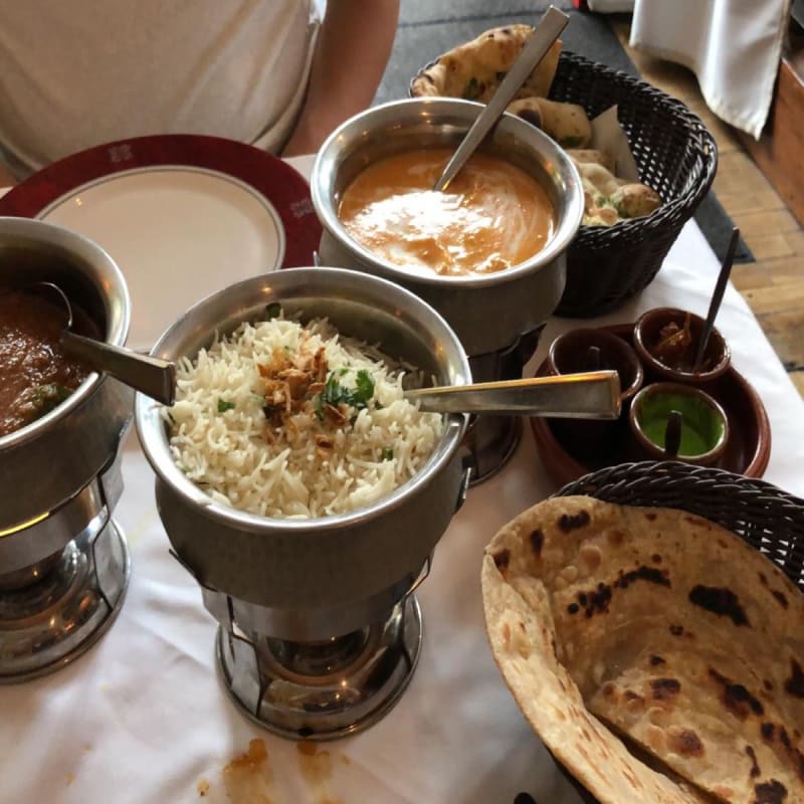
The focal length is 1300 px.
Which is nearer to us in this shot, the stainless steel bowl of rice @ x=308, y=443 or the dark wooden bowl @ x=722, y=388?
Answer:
Closer: the stainless steel bowl of rice
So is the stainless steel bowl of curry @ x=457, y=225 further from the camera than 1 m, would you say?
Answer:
No
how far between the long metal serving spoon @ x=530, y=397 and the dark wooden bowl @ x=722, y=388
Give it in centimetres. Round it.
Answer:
They're about 22 cm apart.
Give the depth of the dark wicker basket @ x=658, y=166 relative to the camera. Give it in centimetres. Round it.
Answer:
It's about 89 cm away.
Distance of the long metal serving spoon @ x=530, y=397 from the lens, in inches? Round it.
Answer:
22 in, roughly.
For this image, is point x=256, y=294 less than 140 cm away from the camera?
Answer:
Yes
